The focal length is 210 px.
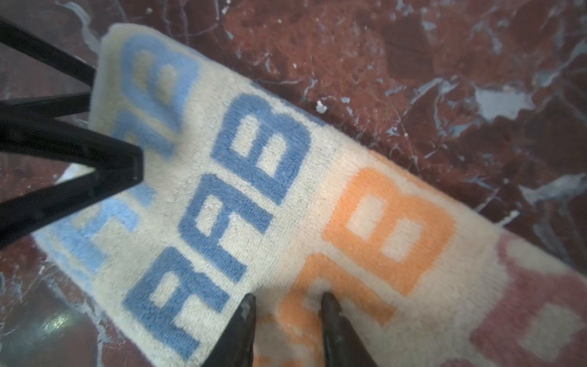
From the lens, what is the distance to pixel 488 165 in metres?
0.091

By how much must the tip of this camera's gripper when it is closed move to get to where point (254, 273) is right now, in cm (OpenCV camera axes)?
(-1.3, -1.2, 0.0)

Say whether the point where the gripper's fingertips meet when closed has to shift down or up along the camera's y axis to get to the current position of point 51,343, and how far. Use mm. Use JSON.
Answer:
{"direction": "down", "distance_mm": 53}

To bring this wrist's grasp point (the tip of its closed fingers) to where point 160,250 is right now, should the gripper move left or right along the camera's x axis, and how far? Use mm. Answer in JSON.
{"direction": "left", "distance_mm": 63}

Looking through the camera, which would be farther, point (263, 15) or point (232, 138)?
point (263, 15)

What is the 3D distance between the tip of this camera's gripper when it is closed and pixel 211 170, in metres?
0.067

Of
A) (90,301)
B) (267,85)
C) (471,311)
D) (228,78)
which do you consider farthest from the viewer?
(90,301)

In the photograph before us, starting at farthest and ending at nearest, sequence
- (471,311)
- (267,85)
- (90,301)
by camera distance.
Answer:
1. (90,301)
2. (267,85)
3. (471,311)

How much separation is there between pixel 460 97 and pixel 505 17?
1.45 inches

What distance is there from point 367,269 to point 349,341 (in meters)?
0.025

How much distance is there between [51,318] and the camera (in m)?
0.145

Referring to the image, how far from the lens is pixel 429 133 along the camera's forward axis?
0.097 m

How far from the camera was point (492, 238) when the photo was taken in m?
0.071

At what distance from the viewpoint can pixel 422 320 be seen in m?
0.076

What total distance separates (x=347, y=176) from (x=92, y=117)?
0.141 m

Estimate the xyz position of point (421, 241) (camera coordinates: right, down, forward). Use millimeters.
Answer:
(49, 19, 75)

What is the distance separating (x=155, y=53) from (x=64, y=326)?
18.0cm

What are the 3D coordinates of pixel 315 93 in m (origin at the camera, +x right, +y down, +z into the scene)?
(0.016, -0.046, 0.111)

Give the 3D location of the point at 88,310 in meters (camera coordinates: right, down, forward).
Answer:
(-0.132, 0.079, 0.138)

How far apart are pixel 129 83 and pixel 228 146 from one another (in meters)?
0.062

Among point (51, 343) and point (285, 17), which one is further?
point (51, 343)

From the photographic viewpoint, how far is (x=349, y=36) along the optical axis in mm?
108

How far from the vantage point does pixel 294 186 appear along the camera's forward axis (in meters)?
0.088

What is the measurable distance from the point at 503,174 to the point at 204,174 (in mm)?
134

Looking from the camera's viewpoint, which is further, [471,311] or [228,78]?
[228,78]

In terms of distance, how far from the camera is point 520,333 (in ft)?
0.222

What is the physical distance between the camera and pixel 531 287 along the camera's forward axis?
6.8 centimetres
